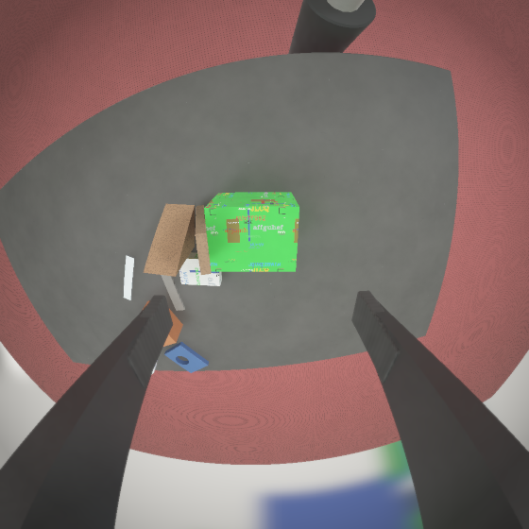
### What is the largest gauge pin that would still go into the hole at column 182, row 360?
about 28 mm

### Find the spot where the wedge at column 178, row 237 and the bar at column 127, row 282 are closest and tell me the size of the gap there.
about 63 mm

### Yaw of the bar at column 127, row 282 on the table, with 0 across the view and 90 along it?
about 67 deg

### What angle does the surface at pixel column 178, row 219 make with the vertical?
about 36 deg

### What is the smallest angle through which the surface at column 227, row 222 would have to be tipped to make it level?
about 0 deg

